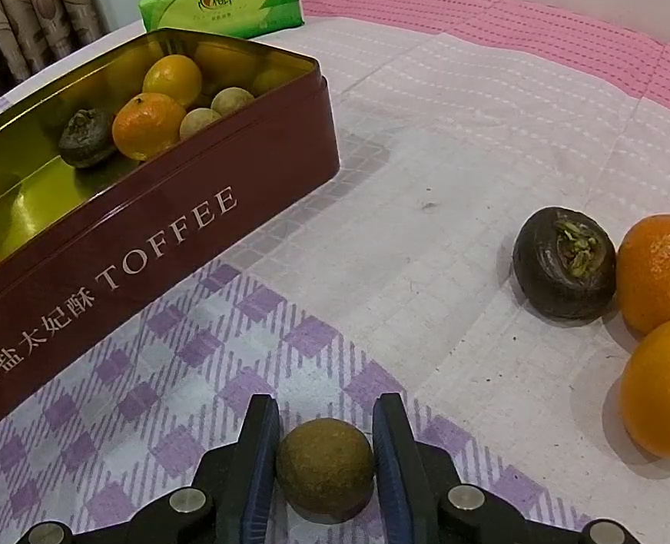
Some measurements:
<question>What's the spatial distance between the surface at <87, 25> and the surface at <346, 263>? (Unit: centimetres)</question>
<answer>120.6cm</answer>
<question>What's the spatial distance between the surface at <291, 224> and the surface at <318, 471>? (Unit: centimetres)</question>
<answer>10.8cm</answer>
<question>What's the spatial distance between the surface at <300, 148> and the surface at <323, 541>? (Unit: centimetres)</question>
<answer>14.2cm</answer>
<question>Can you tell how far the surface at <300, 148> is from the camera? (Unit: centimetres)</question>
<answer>18.5cm</answer>
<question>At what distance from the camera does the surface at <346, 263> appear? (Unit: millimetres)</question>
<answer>168mm</answer>
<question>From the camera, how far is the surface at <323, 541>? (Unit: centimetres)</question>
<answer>10.4cm</answer>
